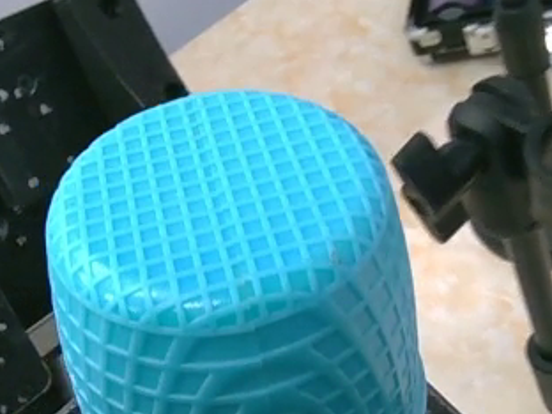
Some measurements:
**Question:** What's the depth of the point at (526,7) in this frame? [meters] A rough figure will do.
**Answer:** 0.36 m

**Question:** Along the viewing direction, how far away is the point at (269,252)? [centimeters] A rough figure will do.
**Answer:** 7 cm

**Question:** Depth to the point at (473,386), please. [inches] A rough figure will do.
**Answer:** 16 in

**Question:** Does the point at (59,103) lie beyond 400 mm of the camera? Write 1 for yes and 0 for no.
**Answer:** 0

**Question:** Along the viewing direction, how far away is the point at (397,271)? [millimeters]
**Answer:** 81 mm

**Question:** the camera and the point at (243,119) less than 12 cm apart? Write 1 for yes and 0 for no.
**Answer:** 1

